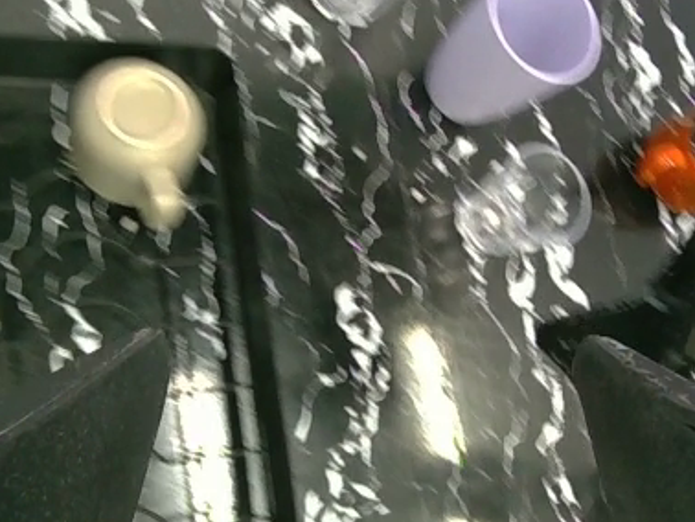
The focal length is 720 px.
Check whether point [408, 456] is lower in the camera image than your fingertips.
yes
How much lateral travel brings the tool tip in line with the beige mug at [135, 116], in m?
0.117 m left
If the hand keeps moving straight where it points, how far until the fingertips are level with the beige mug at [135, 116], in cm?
19.0 cm
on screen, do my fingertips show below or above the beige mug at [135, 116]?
below
